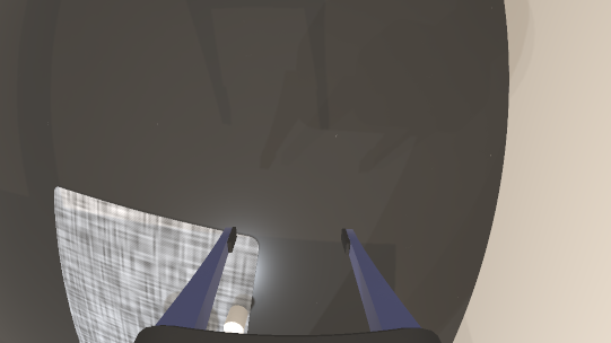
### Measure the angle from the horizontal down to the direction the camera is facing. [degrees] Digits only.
82

